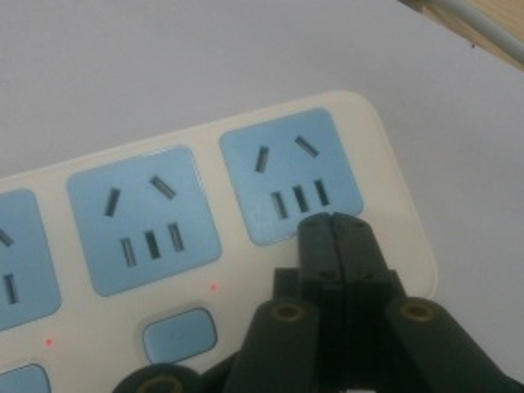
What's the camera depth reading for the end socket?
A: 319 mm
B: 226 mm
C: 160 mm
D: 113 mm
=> D
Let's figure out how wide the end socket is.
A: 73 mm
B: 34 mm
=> B
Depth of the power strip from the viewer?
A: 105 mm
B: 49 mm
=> A
